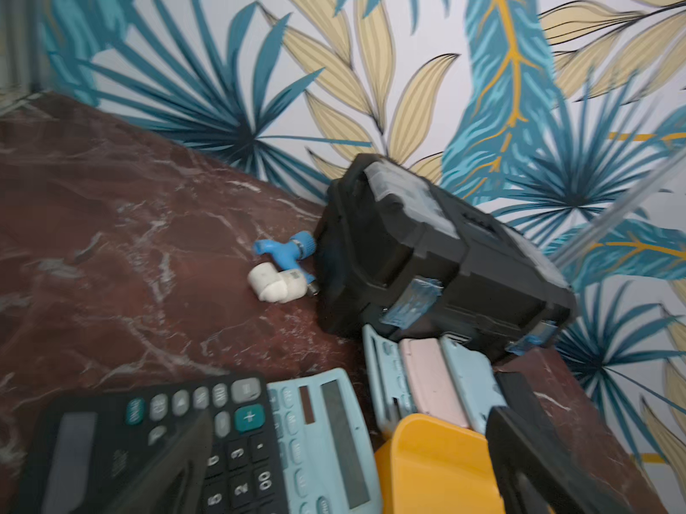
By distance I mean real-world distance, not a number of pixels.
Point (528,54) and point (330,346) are 59 cm apart.
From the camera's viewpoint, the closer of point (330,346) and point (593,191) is point (330,346).
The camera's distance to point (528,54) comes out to 52 cm.
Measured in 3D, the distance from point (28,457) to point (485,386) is 44 cm.
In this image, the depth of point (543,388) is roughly 58 cm.
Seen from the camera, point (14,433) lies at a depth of 20 cm.
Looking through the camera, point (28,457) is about 17 cm away.
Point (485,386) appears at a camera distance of 39 cm.
